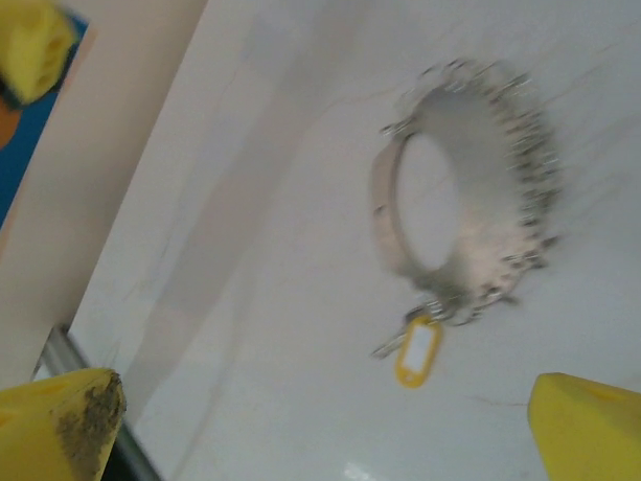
[request] Find the keys and give the pixel. Write "missing" for anything that's not in the picture.
[reply] (416, 351)
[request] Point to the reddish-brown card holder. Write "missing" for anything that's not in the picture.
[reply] missing
[request] At what distance from the camera does point (29, 121) appear in inches?
[reply] 24.4 in
